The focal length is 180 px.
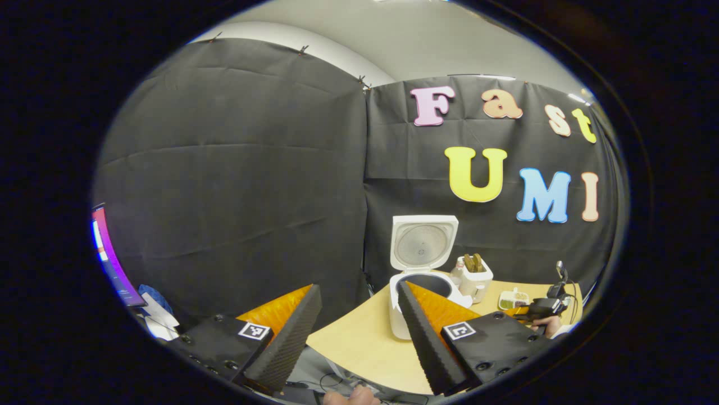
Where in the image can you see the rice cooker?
(418, 281)

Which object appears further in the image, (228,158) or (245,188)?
(245,188)

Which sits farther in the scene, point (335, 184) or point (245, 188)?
point (335, 184)

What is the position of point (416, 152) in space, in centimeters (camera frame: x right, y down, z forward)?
(35.2, -36.8, 102.7)

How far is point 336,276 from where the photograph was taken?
102.6 cm

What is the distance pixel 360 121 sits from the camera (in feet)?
3.773

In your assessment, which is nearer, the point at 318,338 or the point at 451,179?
the point at 318,338

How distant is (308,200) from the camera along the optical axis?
0.860 metres

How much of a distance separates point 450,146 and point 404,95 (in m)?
0.563

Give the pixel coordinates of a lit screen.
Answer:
(109, 253)

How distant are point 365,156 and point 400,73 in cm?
271.5

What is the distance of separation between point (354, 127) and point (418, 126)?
0.424 m

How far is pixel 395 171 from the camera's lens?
43.67 inches

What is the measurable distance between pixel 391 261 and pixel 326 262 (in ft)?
1.410

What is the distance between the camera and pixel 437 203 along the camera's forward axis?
3.195 feet

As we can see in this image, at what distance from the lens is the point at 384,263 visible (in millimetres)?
1244

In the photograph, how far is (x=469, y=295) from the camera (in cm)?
55.5

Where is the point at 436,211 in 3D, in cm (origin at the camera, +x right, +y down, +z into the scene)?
(45.1, 4.0, 98.0)

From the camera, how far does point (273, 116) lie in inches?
25.65
